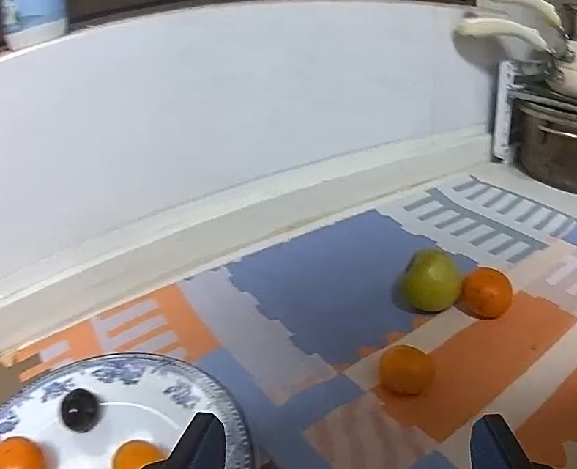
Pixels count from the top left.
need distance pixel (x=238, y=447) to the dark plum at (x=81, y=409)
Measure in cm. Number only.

11.0

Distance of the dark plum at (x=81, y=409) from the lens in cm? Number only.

25.3

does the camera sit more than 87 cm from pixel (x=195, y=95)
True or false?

false

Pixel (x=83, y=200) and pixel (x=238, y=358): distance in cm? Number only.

20.2

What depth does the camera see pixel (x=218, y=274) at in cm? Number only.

41.6

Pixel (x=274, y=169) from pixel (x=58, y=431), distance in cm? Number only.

32.9

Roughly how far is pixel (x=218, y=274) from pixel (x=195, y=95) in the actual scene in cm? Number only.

16.9

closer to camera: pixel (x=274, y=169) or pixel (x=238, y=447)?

pixel (x=238, y=447)

